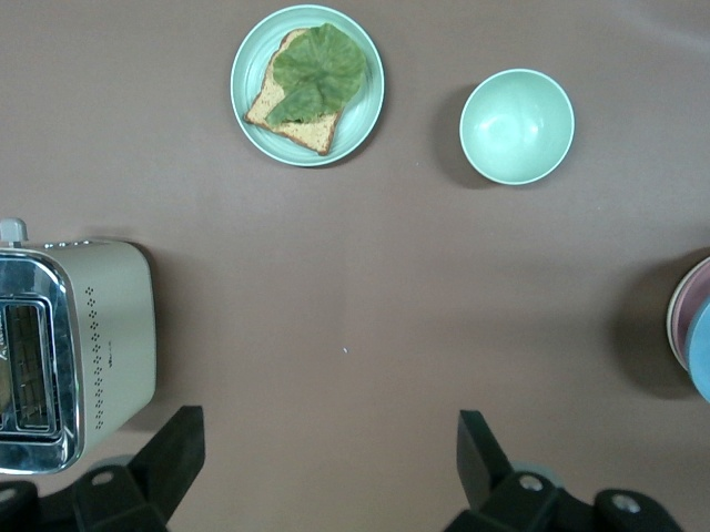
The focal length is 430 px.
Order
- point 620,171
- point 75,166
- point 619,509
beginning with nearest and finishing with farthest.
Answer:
point 619,509
point 620,171
point 75,166

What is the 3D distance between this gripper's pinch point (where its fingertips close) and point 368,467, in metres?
0.520

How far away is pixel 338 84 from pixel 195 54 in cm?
20.3

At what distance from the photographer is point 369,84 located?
55.3cm

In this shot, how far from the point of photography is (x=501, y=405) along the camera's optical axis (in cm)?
60.9

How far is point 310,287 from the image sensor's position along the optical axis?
23.71 inches

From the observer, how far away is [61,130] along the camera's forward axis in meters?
0.592

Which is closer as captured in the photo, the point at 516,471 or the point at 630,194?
the point at 516,471

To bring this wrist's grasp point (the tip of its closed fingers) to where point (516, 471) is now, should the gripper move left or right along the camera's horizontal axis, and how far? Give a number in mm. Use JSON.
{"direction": "right", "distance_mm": 52}

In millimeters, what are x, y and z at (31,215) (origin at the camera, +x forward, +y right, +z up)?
(610, -468, 79)

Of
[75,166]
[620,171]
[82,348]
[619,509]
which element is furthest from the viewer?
[75,166]

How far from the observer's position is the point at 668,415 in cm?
59.8

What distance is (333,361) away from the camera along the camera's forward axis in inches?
24.16

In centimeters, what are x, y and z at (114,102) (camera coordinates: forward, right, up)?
(58.4, -33.4, 23.1)

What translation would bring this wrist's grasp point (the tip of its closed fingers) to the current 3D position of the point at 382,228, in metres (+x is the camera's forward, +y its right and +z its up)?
(0.422, 0.043, 0.119)

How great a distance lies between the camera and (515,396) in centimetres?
60.6

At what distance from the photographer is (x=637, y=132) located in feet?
1.815

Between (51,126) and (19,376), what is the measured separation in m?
0.345

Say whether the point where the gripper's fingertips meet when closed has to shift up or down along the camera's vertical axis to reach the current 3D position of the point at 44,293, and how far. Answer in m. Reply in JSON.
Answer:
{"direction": "up", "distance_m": 0.039}

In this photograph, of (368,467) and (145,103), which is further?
(368,467)

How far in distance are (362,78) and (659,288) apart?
19.08 inches

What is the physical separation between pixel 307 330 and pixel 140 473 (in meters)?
0.497

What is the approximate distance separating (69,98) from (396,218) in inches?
18.89

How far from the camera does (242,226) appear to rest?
59.7 cm

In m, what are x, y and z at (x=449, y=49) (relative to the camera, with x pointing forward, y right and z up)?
(0.553, 0.118, 0.287)

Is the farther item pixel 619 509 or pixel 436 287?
pixel 436 287

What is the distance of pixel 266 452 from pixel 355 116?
1.630 ft
